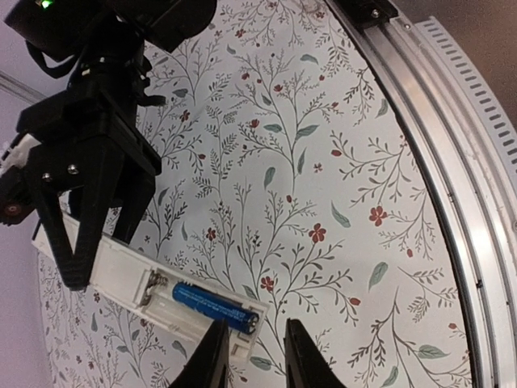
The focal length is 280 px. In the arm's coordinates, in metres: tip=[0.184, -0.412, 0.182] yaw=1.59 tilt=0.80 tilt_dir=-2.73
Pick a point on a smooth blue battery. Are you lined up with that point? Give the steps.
Smooth blue battery: at (216, 307)
Spot straight below the gripper: (324, 293)
Error right in the image ≈ -0.023 m
Error up in the image ≈ 0.006 m, ignoring height (the point only appears below the landing spot because of the viewpoint)
Image right, in the arm's axes = (cos(yaw), sin(yaw)) = (cos(1.59), sin(1.59)) = (-0.019, 1.000)
Image up, in the arm's axes = (-sin(yaw), cos(yaw)) = (-1.000, -0.019)
Move = error right * image right + error up * image up = -0.023 * (-0.019, 1.000) + 0.006 * (-1.000, -0.019) = (-0.006, -0.023) m
Target = tip + move = (0.184, -0.412) + (-0.006, -0.023) = (0.178, -0.435) m
Distance to move = sqrt((-0.006)^2 + (-0.023)^2) = 0.024 m
Lined up (within 0.02 m)? 0.024 >= 0.02, so no
